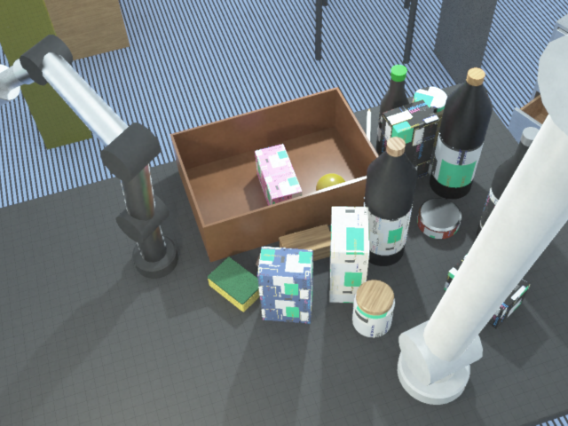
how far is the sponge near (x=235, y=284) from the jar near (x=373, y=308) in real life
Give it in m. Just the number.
0.28
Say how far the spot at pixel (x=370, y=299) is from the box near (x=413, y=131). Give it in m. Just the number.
0.36
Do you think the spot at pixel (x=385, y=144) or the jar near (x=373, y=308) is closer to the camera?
jar near (x=373, y=308)
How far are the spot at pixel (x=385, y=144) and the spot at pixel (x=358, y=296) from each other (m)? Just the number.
0.37
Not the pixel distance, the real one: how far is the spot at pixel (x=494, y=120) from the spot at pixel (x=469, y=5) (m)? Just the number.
1.23
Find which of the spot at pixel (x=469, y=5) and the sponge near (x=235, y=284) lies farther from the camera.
spot at pixel (x=469, y=5)
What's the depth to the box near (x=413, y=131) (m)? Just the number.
1.42
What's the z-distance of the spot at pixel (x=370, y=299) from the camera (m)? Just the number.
1.27
